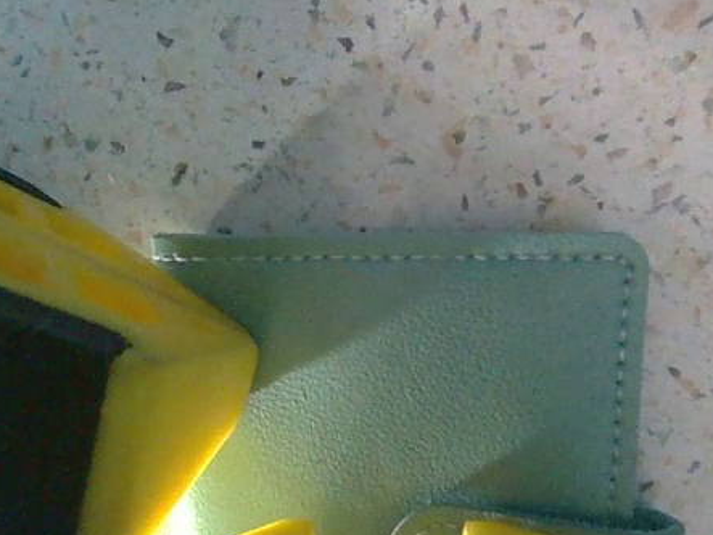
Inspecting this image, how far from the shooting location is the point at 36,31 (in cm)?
11.4

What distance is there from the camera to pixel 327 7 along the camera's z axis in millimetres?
103

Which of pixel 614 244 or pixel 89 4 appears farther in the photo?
pixel 89 4

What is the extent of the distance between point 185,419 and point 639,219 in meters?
0.07

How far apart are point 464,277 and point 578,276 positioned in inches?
0.64

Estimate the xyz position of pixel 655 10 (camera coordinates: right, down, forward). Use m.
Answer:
(0.044, -0.038, 0.094)

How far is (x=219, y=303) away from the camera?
0.10m

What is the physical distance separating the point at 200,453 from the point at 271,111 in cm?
5.6

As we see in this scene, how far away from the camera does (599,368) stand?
9.0 centimetres

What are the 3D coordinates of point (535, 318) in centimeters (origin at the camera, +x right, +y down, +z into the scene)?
(2.6, 0.7, 9.1)

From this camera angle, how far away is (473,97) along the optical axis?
100 millimetres

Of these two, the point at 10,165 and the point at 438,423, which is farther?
the point at 10,165

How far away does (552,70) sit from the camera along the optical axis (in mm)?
97

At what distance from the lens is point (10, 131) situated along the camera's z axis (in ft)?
0.38

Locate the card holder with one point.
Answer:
(427, 358)

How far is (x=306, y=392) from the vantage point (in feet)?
0.32

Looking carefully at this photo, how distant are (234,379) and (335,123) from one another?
0.147ft
